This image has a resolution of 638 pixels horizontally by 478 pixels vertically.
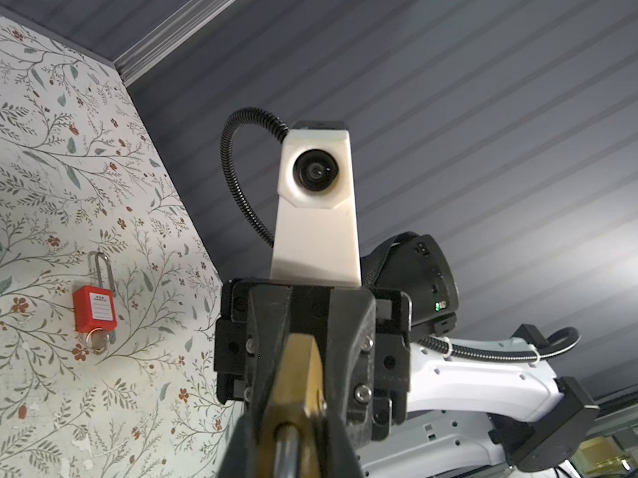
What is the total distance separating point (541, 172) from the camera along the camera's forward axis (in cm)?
70.5

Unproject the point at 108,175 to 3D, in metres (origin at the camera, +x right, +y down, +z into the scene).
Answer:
(-0.332, -0.092, 0.545)

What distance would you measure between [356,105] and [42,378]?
0.64m

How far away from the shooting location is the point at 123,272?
0.49 metres

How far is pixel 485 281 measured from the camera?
2.426 feet

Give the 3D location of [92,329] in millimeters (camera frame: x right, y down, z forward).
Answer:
(-251, 93, 387)

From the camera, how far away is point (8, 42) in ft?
1.53

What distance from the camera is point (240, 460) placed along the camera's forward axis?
69 millimetres

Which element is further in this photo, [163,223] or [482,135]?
[482,135]

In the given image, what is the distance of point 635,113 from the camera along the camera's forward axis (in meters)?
0.68

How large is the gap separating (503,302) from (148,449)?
64.3 centimetres

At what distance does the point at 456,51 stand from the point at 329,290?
67.2 centimetres

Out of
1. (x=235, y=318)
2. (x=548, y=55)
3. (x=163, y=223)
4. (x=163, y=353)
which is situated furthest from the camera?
(x=548, y=55)

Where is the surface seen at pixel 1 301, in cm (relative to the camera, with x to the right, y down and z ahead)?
(-29.8, 5.5, 31.9)

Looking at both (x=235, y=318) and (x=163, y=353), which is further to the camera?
(x=163, y=353)

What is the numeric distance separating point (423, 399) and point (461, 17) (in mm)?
647

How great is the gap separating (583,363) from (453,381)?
54.9 cm

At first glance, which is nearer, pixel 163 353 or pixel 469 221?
pixel 163 353

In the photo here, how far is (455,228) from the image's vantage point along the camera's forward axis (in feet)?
2.41

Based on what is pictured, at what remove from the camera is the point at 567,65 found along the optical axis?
680mm

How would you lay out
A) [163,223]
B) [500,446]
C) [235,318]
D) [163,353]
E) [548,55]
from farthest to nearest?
[548,55] > [163,223] > [163,353] > [500,446] > [235,318]

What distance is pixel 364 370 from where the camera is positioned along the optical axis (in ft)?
0.56

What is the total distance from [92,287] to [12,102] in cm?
25.3
